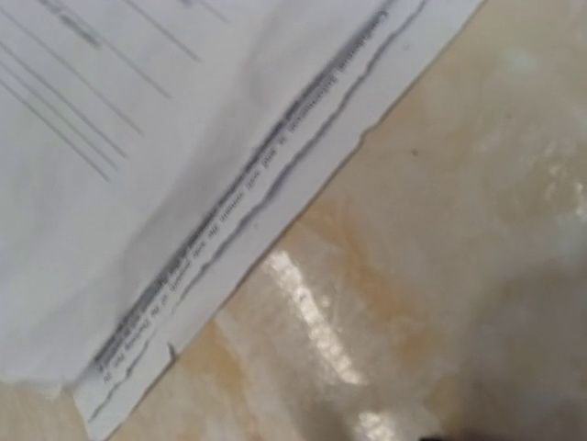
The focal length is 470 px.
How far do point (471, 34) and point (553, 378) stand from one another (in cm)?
7.5

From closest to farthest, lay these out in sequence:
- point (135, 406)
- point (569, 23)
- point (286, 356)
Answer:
point (569, 23)
point (286, 356)
point (135, 406)

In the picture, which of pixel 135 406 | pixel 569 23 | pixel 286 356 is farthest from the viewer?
pixel 135 406

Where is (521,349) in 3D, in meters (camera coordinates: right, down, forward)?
(0.046, 0.025, 0.085)

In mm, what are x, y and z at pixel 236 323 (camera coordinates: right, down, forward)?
(-14, 28, 126)

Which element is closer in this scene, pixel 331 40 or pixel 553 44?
pixel 553 44

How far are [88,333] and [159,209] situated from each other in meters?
0.06

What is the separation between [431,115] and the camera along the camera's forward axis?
0.330 ft

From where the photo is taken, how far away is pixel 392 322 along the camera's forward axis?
0.10 metres

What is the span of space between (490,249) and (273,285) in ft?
0.18

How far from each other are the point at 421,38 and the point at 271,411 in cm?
10.0

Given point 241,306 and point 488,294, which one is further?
point 241,306

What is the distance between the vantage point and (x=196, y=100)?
0.464ft

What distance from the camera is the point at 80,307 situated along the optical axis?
0.17 m

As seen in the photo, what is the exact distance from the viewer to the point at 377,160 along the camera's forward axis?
4.22 inches

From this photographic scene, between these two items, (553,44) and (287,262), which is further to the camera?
(287,262)

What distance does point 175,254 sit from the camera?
142mm

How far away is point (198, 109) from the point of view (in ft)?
0.46

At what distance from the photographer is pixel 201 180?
0.14m

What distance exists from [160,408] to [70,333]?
58 millimetres

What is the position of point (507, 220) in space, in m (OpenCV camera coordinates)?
(0.044, 0.000, 0.089)

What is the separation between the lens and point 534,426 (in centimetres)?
8.2

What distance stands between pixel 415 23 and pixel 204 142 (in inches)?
2.71
